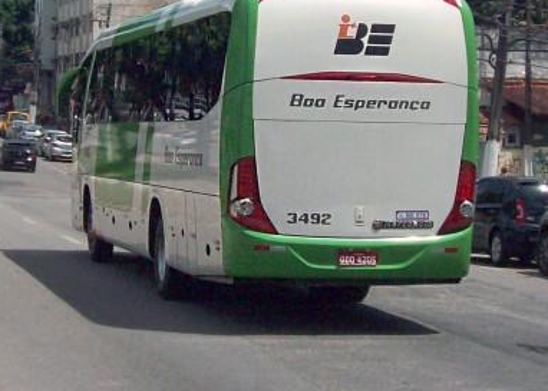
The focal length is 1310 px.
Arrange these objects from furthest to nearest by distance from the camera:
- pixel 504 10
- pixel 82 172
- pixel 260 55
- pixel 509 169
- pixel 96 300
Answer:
pixel 509 169 → pixel 504 10 → pixel 82 172 → pixel 96 300 → pixel 260 55

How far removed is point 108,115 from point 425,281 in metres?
7.13

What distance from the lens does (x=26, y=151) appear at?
58991 millimetres

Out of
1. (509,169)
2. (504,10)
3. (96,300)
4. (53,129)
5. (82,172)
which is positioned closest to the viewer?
(96,300)

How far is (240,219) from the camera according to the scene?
515 inches

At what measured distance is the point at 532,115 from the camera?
49846 mm

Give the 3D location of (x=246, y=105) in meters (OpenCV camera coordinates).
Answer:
(-0.28, -0.90, 13.01)

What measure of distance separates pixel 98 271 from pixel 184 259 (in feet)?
15.9

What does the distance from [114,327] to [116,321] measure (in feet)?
1.36

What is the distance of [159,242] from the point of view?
16.0m

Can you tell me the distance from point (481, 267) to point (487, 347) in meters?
11.5

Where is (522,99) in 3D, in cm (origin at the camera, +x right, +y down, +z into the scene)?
(962, -371, 5057)

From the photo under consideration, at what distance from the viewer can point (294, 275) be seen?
43.2ft

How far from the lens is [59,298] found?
52.3ft

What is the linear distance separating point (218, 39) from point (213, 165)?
133 centimetres

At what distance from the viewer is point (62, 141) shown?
6947 cm

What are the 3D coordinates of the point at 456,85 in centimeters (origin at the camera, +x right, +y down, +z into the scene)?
(189, -114, 1351)

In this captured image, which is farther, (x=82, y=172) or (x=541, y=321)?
(x=82, y=172)

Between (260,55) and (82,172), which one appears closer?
(260,55)

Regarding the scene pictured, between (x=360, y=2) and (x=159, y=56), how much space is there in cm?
378

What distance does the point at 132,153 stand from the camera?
57.3 feet

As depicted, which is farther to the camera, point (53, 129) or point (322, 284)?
point (53, 129)

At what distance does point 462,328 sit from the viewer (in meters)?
14.2
